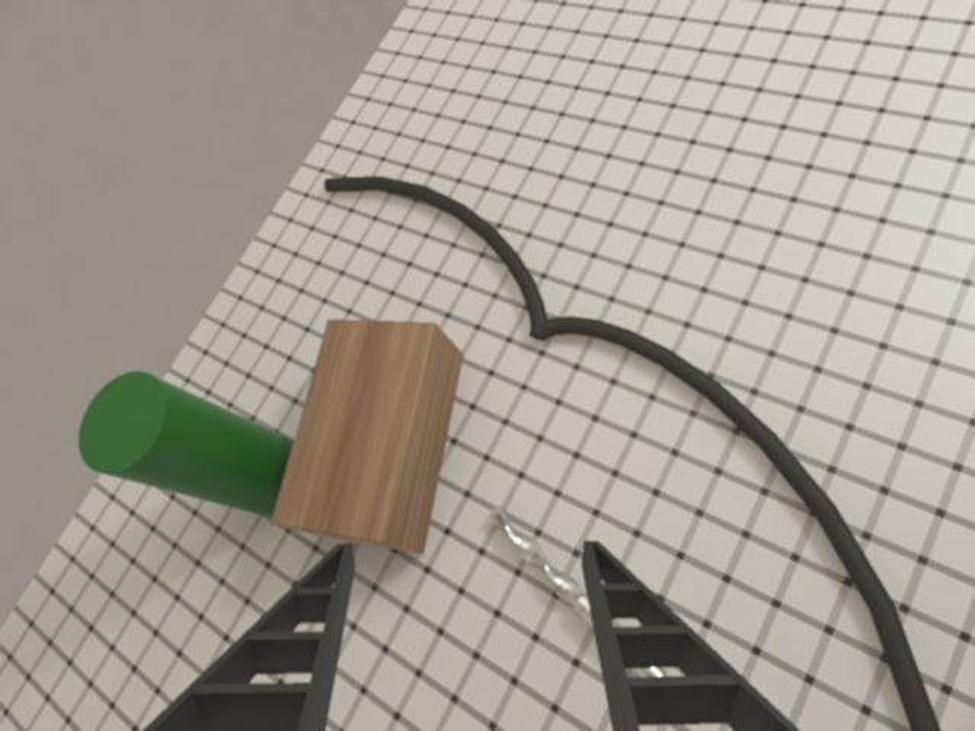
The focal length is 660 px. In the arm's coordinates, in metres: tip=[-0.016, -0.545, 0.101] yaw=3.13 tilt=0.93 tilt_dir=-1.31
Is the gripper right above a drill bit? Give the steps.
Drill bit: pixel (555, 576)
Where the gripper would land if lowered vertically: (556, 582)
Gap right in the image ≈ -0.001 m
Gap up in the image ≈ 0.002 m
Image right, in the arm's axes = (cos(yaw), sin(yaw)) = (cos(3.13), sin(3.13)) = (-1.000, 0.012)
Image up, in the arm's axes = (-sin(yaw), cos(yaw)) = (-0.012, -1.000)
Move = gap right × image right + gap up × image up = -0.001 × (-1.000, 0.012) + 0.002 × (-0.012, -1.000) = (0.001, -0.002) m
New position = tip + move = (-0.016, -0.545) + (0.001, -0.002) = (-0.015, -0.547) m
Length of the move = √(0.001² + (-0.002)²) = 0.002 m
Lined up (within 0.02 m)? 0.002 < 0.02, so yes
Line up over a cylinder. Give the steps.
Cylinder: pixel (183, 443)
Where the gripper would land if lowered vertically: (556, 582)
Gap right in the image ≈ -0.100 m
Gap up in the image ≈ 0.040 m
Image right, in the arm's axes = (cos(yaw), sin(yaw)) = (cos(3.13), sin(3.13)) = (-1.000, 0.012)
Image up, in the arm's axes = (-sin(yaw), cos(yaw)) = (-0.012, -1.000)
Move = gap right × image right + gap up × image up = -0.100 × (-1.000, 0.012) + 0.040 × (-0.012, -1.000) = (0.100, -0.041) m
New position = tip + move = (-0.016, -0.545) + (0.100, -0.041) = (0.084, -0.586) m
Length of the move = √(0.100² + (-0.041)²) = 0.108 m
Lined up to begin with (within 0.02 m)? 0.108 ≥ 0.02, so no
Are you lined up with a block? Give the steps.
Block: pixel (372, 434)
Where the gripper would land if lowered vertically: (556, 582)
Gap right in the image ≈ -0.056 m
Gap up in the image ≈ 0.048 m
Image right, in the arm's axes = (cos(yaw), sin(yaw)) = (cos(3.13), sin(3.13)) = (-1.000, 0.012)
Image up, in the arm's axes = (-sin(yaw), cos(yaw)) = (-0.012, -1.000)
Move = gap right × image right + gap up × image up = -0.056 × (-1.000, 0.012) + 0.048 × (-0.012, -1.000) = (0.055, -0.049) m
New position = tip + move = (-0.016, -0.545) + (0.055, -0.049) = (0.039, -0.594) m
Length of the move = √(0.055² + (-0.049)²) = 0.074 m
Lined up (within 0.02 m)? 0.074 ≥ 0.02, so no
